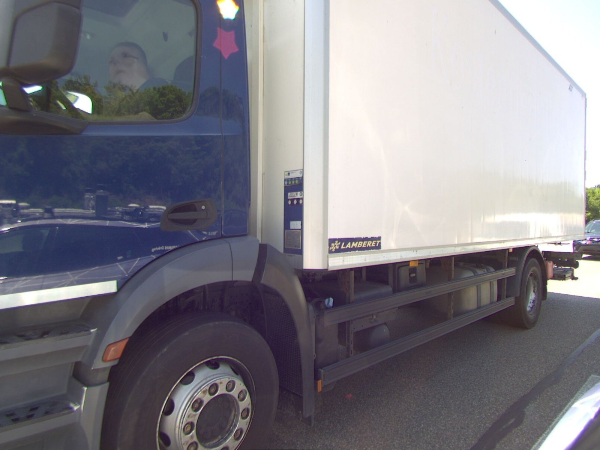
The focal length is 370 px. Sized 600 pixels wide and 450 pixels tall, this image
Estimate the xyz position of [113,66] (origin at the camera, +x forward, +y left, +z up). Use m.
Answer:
(1.39, 0.71, 0.58)

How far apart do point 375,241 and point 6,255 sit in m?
2.14

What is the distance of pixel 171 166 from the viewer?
1.79m

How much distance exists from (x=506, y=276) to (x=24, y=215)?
5.13 metres

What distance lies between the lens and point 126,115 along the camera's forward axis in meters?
1.83

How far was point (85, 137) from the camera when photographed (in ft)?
5.12

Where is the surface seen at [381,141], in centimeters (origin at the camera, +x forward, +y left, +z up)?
(282, -62, 61)

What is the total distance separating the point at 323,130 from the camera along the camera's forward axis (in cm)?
243

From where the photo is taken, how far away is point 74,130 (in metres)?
1.52

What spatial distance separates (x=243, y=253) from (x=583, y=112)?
7394 mm

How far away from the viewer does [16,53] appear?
1.36 meters

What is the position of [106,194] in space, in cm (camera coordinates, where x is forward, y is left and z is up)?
(161, 85, 13)

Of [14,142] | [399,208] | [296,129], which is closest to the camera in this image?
[14,142]

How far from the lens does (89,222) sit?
1591mm

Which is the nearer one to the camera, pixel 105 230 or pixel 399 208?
pixel 105 230

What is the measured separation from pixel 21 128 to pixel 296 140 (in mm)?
1637

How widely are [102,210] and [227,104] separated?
0.87m

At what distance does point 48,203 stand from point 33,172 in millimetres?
130

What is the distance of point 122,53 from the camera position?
1.26 m

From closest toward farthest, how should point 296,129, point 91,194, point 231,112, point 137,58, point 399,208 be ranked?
point 137,58
point 91,194
point 231,112
point 296,129
point 399,208

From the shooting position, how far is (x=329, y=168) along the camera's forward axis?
2.44m

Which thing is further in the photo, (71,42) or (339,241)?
(339,241)

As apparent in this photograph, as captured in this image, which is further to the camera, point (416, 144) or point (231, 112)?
point (416, 144)
